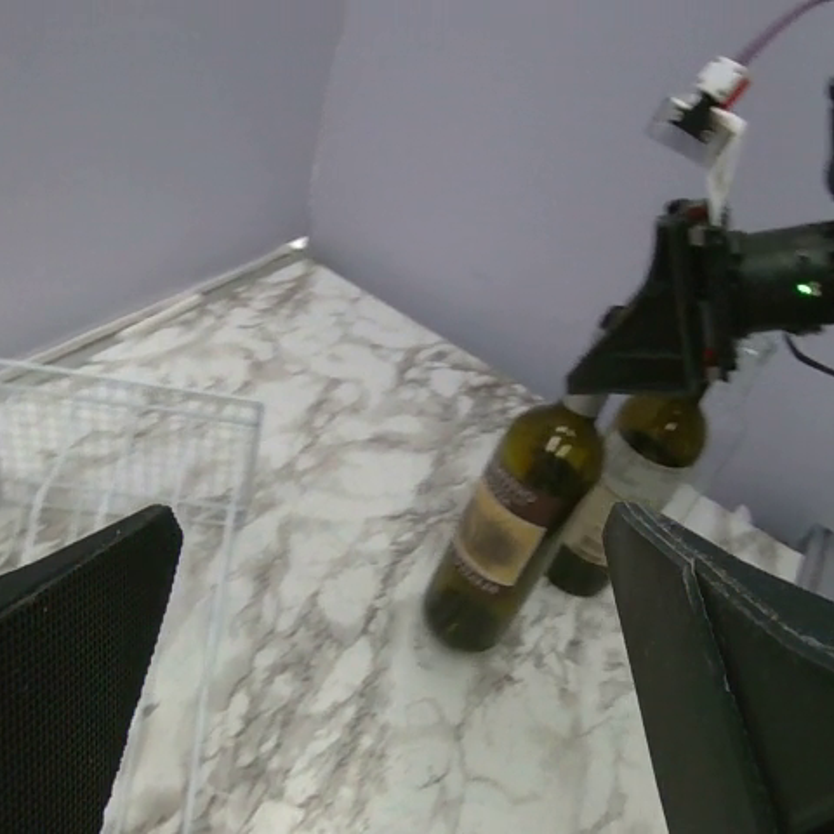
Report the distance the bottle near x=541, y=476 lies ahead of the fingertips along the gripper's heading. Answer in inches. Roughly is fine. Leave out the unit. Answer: 8
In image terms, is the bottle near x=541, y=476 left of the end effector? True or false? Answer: false
